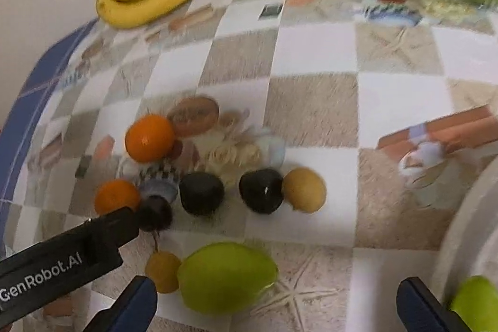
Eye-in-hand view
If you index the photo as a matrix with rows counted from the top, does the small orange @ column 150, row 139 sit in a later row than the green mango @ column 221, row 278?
no
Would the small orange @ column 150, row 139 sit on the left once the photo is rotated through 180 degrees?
no
